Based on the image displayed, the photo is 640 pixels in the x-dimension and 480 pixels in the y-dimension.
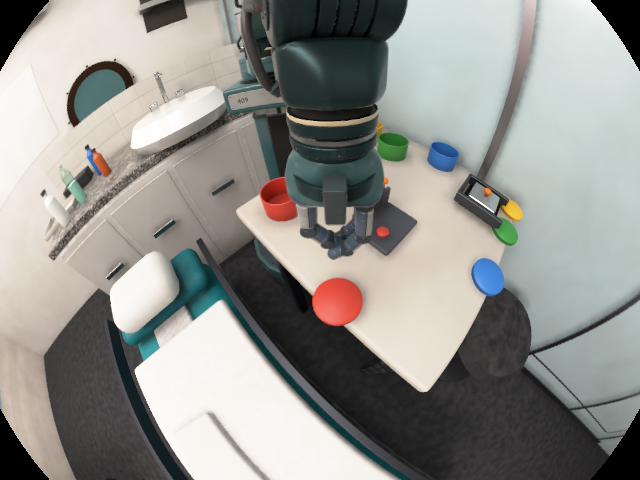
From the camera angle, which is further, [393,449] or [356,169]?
[393,449]

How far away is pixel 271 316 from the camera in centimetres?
116.6

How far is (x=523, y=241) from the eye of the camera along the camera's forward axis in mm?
542

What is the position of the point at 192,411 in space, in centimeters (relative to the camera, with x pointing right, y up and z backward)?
(-42.5, -57.1, -47.7)

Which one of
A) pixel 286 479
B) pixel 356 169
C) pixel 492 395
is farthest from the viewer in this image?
pixel 492 395

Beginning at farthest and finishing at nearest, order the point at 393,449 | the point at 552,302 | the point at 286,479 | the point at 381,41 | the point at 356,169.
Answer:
the point at 393,449
the point at 552,302
the point at 286,479
the point at 356,169
the point at 381,41

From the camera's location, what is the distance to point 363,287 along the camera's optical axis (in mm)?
397

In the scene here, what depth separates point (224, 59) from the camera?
1.025 m

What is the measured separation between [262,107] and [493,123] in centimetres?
67.0

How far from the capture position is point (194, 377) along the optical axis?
0.552 meters

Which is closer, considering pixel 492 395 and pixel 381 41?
pixel 381 41

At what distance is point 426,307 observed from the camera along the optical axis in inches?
14.19

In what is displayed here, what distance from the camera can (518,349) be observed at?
503 millimetres

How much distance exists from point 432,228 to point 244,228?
1.169m

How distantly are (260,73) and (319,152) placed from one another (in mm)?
57

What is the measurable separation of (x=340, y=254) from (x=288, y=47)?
19.3cm

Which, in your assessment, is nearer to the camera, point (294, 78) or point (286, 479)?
point (294, 78)

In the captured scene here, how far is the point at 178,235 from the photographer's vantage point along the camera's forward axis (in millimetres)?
1013

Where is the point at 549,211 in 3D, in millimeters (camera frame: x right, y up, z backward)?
(724, 90, -408)

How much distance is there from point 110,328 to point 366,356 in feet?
4.293

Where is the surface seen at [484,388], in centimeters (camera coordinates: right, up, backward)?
(92.9, -83.8, -77.4)

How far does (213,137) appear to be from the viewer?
2.837ft

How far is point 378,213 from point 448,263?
19.5 cm
